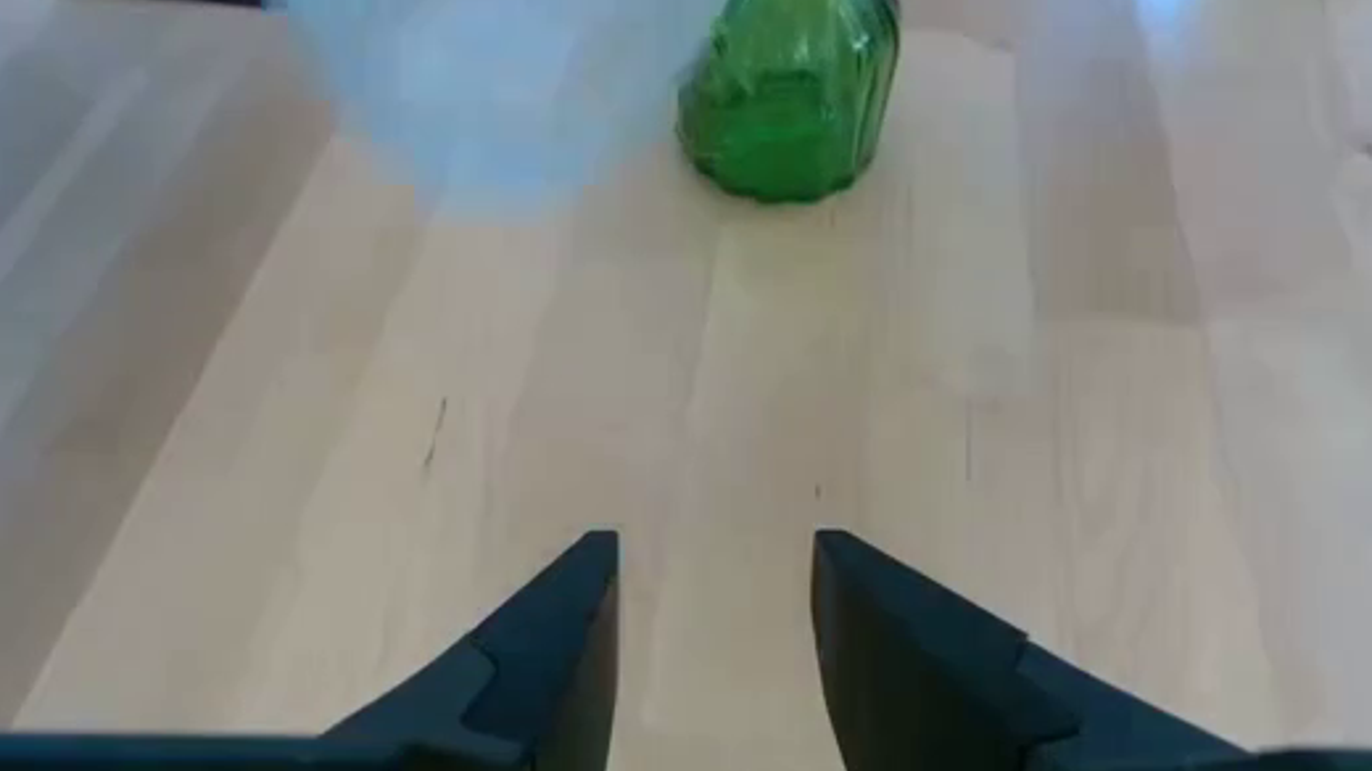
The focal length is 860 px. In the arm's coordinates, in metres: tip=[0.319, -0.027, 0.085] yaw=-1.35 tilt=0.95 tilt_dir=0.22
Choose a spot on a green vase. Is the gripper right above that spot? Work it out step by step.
Green vase: pixel (787, 91)
Spot straight below the gripper: (685, 743)
Gap right in the picture ≈ 0.034 m
Gap up in the picture ≈ 0.167 m
Picture right, in the arm's axes = (cos(yaw), sin(yaw)) = (cos(-1.35), sin(-1.35)) = (0.219, -0.976)
Picture up, in the arm's axes = (-sin(yaw), cos(yaw)) = (0.976, 0.219)
Move = gap right × picture right + gap up × picture up = 0.034 × (0.219, -0.976) + 0.167 × (0.976, 0.219) = (0.170, 0.003) m
New position = tip + move = (0.319, -0.027) + (0.170, 0.003) = (0.489, -0.024) m
Length of the move = √(0.170² + 0.003²) = 0.170 m
Lined up (within 0.02 m)? 0.170 ≥ 0.02, so no
